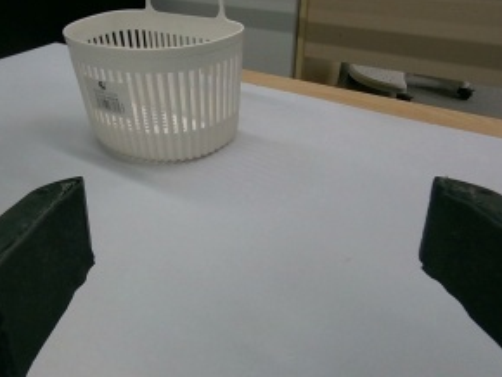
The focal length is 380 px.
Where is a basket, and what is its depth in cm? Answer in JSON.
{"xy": [154, 83], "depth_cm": 28.2}
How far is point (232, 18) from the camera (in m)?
1.580
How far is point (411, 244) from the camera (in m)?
0.241
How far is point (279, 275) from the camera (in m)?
0.223
